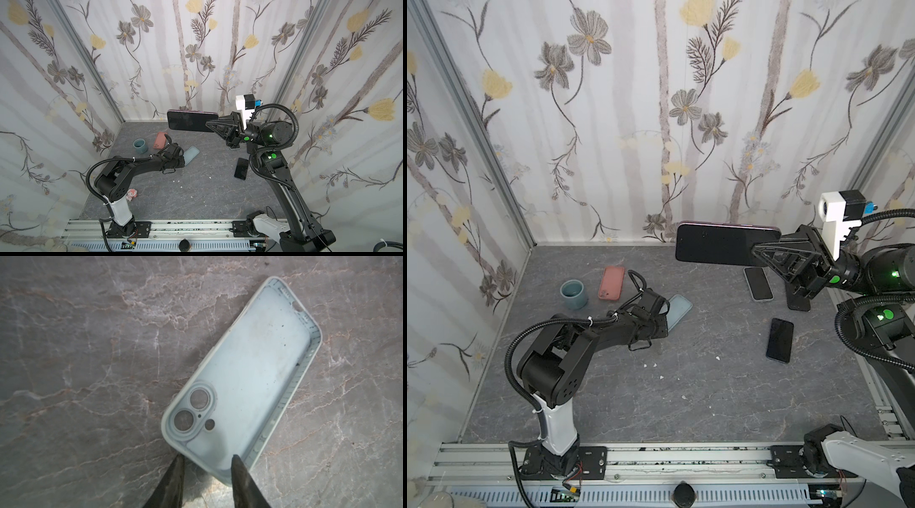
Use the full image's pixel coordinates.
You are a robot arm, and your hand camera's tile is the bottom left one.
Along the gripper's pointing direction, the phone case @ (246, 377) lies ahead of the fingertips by 1.7 inches.
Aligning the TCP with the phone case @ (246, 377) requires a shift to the right.
